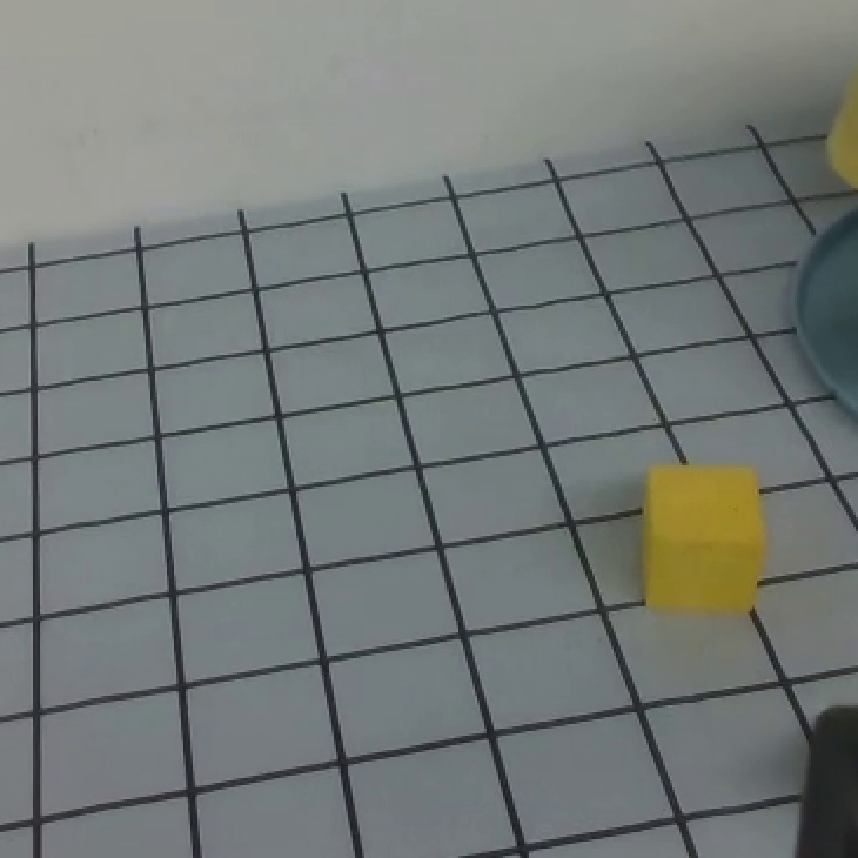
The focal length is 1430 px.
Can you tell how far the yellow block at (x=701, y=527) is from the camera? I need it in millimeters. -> About 489 millimeters from the camera.
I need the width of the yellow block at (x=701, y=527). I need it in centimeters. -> It measures about 3.9 centimeters.
